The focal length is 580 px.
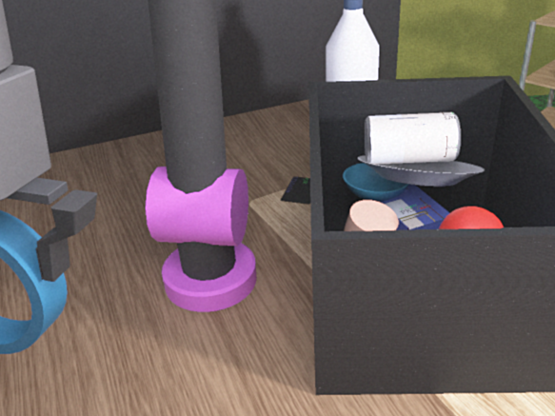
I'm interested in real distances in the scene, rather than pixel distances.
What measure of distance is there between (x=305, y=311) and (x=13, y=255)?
19.79 inches

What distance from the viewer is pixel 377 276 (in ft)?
1.855

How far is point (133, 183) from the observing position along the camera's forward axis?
109.3 centimetres

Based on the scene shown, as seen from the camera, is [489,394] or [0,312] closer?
[489,394]

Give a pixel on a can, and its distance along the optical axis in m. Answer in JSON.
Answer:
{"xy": [411, 138], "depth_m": 0.768}

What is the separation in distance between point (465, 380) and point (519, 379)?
5.8cm

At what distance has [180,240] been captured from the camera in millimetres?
757

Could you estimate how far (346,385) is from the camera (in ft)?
2.142

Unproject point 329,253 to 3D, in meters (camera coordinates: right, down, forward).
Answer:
(0.050, 0.043, 0.552)

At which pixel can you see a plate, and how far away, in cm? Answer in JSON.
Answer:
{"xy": [426, 176], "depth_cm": 72.8}

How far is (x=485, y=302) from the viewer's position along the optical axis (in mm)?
578

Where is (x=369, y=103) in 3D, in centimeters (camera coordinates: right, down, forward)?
(14.0, -15.8, 88.0)

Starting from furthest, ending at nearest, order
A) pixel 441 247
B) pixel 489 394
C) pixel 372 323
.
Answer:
pixel 489 394 > pixel 372 323 > pixel 441 247

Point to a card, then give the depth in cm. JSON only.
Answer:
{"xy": [298, 190], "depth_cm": 103.7}

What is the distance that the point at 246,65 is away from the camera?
4.199ft

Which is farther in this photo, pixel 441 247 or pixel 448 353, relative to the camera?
pixel 448 353

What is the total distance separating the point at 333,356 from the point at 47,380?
1.145 feet

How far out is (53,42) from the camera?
111.1 cm

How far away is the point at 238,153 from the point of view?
3.838ft

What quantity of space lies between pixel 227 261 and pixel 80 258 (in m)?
0.262
